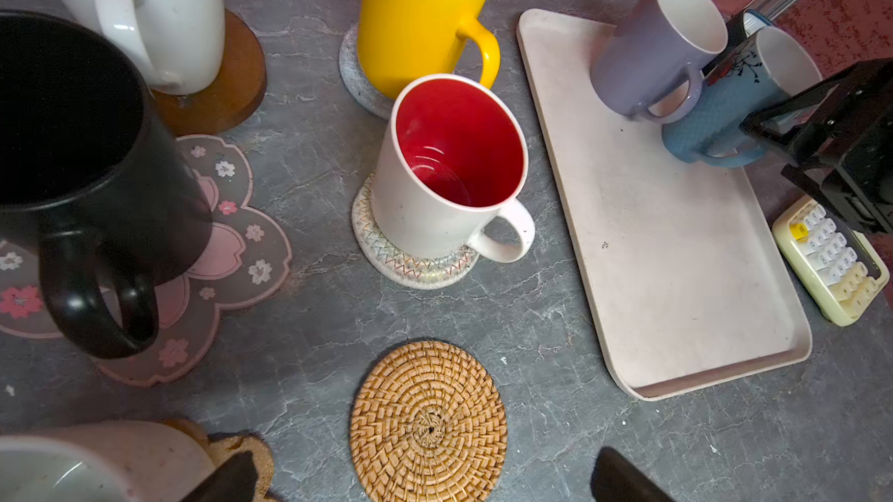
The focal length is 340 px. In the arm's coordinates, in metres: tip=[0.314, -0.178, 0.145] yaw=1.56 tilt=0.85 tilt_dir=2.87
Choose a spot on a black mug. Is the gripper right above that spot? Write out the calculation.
Black mug: pixel (45, 144)
Spot straight below the gripper: (360, 436)
Error right in the picture ~ -0.171 m
Error up in the picture ~ 0.133 m
Picture right, in the arm's axes = (cos(yaw), sin(yaw)) = (cos(1.56), sin(1.56)) = (0.011, 1.000)
Picture up, in the arm's axes = (-sin(yaw), cos(yaw)) = (-1.000, 0.011)
Move = error right * picture right + error up * picture up = -0.171 * (0.011, 1.000) + 0.133 * (-1.000, 0.011) = (-0.135, -0.170) m
New position = tip + move = (0.314, -0.178) + (-0.135, -0.170) = (0.179, -0.348) m
Length of the move = sqrt((-0.135)**2 + (-0.170)**2) = 0.217 m
Lined up (within 0.02 m)? 0.217 >= 0.02, so no
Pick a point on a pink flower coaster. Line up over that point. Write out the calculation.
Pink flower coaster: pixel (234, 266)
Spot straight below the gripper: (360, 436)
Error right in the picture ~ -0.085 m
Error up in the picture ~ 0.096 m
Picture right, in the arm's axes = (cos(yaw), sin(yaw)) = (cos(1.56), sin(1.56)) = (0.011, 1.000)
Picture up, in the arm's axes = (-sin(yaw), cos(yaw)) = (-1.000, 0.011)
Move = error right * picture right + error up * picture up = -0.085 * (0.011, 1.000) + 0.096 * (-1.000, 0.011) = (-0.097, -0.084) m
New position = tip + move = (0.314, -0.178) + (-0.097, -0.084) = (0.217, -0.262) m
Length of the move = sqrt((-0.097)**2 + (-0.084)**2) = 0.128 m
Lined up before moving (within 0.02 m)? 0.128 >= 0.02, so no
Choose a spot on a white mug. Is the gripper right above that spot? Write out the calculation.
White mug: pixel (45, 498)
Spot straight below the gripper: (360, 436)
Error right in the picture ~ -0.151 m
Error up in the picture ~ -0.023 m
Picture right, in the arm's axes = (cos(yaw), sin(yaw)) = (cos(1.56), sin(1.56)) = (0.011, 1.000)
Picture up, in the arm's axes = (-sin(yaw), cos(yaw)) = (-1.000, 0.011)
Move = error right * picture right + error up * picture up = -0.151 * (0.011, 1.000) + (-0.023) * (-1.000, 0.011) = (0.021, -0.151) m
New position = tip + move = (0.314, -0.178) + (0.021, -0.151) = (0.335, -0.329) m
Length of the move = sqrt(0.021**2 + (-0.151)**2) = 0.152 m
Lined up (within 0.02 m)? 0.152 >= 0.02, so no
